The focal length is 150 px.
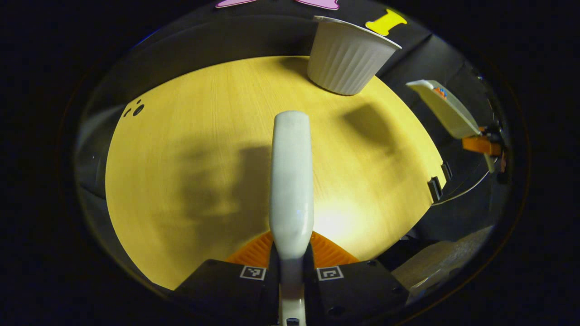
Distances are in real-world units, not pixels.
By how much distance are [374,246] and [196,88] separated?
571 mm

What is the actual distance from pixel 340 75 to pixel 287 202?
324mm

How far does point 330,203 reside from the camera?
0.737ft

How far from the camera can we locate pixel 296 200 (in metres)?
0.102

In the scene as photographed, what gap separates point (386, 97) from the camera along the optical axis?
1.171 ft

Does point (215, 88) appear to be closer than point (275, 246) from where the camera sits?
No

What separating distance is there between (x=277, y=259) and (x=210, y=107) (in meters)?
0.315

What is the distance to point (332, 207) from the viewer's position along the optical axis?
0.730 ft

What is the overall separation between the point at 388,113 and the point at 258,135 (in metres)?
0.368

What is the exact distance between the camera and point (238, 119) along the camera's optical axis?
24.9 cm

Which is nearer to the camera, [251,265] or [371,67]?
[251,265]

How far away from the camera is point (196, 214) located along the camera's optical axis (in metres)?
0.188

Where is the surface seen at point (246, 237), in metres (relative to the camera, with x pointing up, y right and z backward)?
(-0.127, -0.067, -0.190)

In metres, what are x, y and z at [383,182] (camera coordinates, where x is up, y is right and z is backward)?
(-0.040, 0.192, -0.253)

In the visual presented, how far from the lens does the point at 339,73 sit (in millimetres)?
250

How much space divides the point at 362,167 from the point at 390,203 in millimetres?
113

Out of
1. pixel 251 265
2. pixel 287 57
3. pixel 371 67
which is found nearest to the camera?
pixel 251 265

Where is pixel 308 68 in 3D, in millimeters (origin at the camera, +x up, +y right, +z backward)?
(280, 48, -289)

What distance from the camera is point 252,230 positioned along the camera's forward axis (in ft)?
0.640

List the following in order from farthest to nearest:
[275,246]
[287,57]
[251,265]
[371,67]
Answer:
[287,57] → [371,67] → [275,246] → [251,265]

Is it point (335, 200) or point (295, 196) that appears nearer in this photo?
point (295, 196)

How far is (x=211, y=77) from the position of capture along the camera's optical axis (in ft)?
0.918

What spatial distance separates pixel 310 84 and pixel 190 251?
483mm
